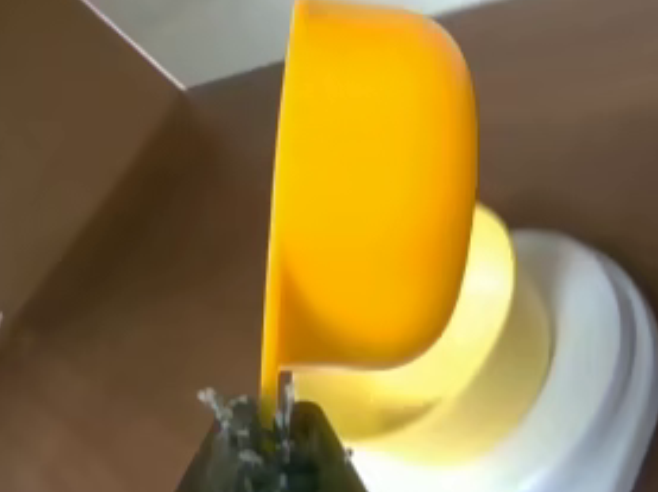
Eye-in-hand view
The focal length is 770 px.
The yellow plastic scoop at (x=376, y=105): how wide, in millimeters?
Probably around 28 millimeters.
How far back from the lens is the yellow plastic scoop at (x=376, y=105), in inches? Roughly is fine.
It's roughly 4 inches from the lens.
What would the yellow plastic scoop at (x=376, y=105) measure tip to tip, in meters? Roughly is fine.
It measures roughly 0.05 meters.
